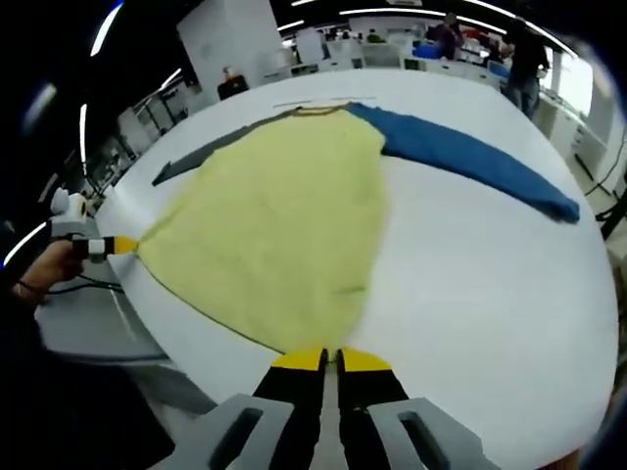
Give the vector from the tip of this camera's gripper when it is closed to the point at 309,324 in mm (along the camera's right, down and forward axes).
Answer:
(-22, -7, 3)

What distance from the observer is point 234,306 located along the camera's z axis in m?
0.150

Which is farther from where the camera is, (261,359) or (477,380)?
(261,359)

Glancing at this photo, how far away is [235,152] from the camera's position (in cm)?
31.5

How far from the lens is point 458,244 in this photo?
0.140 meters

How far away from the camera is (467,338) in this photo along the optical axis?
0.102 m

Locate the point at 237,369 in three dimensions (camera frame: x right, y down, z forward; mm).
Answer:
(-63, 85, 122)

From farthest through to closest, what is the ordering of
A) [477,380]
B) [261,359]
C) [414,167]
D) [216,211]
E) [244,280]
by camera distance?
[216,211], [414,167], [244,280], [261,359], [477,380]

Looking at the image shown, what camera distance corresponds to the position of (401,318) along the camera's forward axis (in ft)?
0.398

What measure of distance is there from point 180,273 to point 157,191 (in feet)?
1.101

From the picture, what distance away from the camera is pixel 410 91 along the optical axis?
381 mm

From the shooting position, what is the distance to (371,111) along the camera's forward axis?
30.5cm

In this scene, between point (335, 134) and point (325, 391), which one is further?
point (335, 134)

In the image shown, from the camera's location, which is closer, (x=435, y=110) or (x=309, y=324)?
(x=309, y=324)

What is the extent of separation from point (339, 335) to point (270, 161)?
24.3 cm

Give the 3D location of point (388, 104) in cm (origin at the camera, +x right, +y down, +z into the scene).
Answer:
(12.7, -29.8, 32.9)

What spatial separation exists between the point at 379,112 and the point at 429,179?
205mm

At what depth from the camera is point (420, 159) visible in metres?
0.206

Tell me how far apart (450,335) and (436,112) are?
38.7 centimetres

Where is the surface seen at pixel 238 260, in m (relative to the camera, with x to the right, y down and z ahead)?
(-0.078, 0.009, 0.175)

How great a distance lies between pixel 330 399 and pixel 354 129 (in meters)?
0.318

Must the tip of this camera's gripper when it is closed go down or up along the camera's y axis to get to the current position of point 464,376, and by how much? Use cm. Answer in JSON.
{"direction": "down", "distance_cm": 2.2}

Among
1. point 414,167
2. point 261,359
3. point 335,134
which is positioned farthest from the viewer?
point 335,134

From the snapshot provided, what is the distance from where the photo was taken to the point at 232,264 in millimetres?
174

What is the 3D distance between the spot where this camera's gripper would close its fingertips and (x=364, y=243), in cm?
7.0

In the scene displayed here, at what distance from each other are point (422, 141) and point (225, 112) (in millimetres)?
832

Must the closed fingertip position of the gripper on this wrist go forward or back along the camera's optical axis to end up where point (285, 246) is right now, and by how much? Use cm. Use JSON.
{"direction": "forward", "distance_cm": 4.4}
